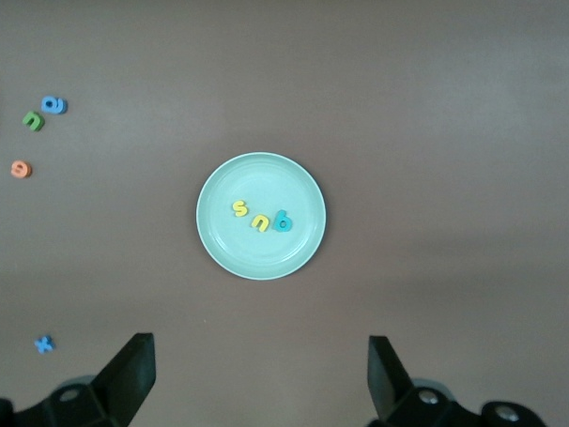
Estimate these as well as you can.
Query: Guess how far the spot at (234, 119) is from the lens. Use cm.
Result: 56.6
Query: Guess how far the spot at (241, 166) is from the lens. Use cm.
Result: 56.5
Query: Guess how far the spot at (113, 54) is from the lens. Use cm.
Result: 55.7
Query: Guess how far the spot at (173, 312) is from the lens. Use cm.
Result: 61.3
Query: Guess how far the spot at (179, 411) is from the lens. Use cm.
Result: 64.0
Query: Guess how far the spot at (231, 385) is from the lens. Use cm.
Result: 63.0
